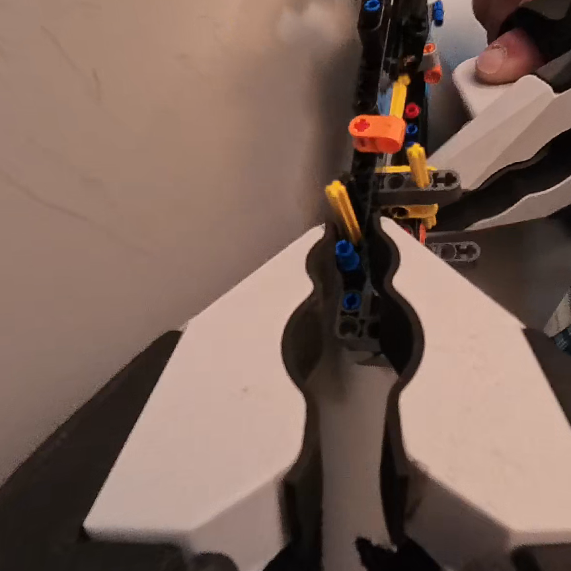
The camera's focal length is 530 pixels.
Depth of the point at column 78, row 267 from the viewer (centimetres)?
12 centimetres
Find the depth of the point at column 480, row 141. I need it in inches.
7 inches
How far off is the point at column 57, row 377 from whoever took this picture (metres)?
0.12 metres
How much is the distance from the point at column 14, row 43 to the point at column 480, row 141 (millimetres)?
142 millimetres
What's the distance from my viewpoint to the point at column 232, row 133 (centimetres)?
16 centimetres
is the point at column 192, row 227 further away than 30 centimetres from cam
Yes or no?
no
